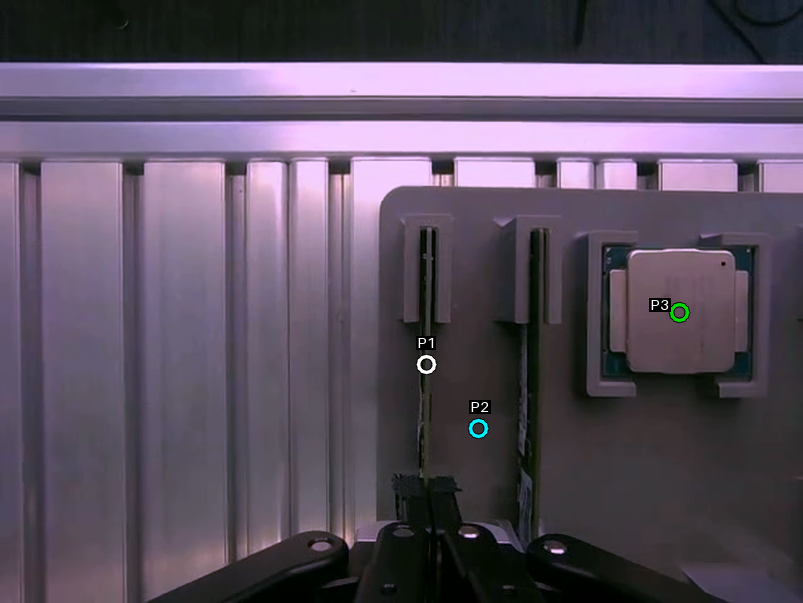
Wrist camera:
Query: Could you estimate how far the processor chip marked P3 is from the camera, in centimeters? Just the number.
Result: 17.0
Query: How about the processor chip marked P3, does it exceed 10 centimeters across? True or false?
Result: False
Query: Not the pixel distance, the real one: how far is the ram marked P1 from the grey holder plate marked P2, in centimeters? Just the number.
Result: 3.9
